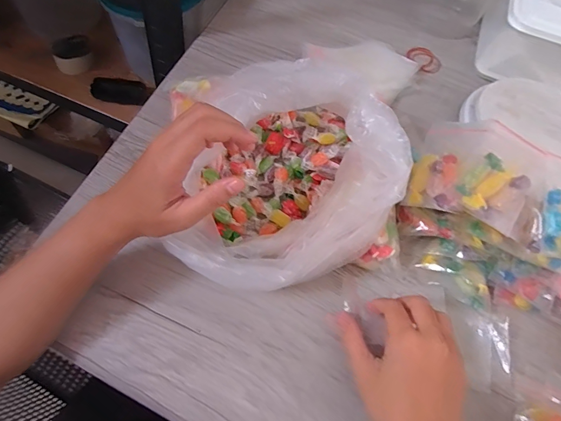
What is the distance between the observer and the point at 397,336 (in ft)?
1.04

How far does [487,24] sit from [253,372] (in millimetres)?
573

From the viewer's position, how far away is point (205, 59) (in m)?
0.46

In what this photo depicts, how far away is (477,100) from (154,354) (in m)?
0.46

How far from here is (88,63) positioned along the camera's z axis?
767mm

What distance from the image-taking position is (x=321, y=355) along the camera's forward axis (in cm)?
35.9

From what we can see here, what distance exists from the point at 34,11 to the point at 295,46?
2.280ft

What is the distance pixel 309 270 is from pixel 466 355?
0.548 feet

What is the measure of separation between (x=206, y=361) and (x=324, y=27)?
0.46 m

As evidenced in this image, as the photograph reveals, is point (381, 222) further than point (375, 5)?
No

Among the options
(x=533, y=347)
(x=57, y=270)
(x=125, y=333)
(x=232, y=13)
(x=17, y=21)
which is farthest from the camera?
(x=17, y=21)

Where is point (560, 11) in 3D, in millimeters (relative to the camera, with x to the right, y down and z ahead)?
(333, -242, 483)

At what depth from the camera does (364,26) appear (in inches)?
21.34

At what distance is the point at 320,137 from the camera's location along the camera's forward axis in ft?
1.35

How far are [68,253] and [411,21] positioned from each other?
0.55 m

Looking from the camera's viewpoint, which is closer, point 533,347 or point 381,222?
point 381,222

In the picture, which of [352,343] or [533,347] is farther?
[533,347]

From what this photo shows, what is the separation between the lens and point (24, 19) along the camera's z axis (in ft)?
2.58

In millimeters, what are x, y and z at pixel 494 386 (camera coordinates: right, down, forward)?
(177, 146, 366)

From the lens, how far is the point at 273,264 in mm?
313

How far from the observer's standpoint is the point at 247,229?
0.38m

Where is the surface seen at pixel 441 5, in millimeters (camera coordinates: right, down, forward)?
(237, -310, 573)

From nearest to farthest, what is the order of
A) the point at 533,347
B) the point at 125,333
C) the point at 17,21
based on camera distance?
the point at 125,333 < the point at 533,347 < the point at 17,21
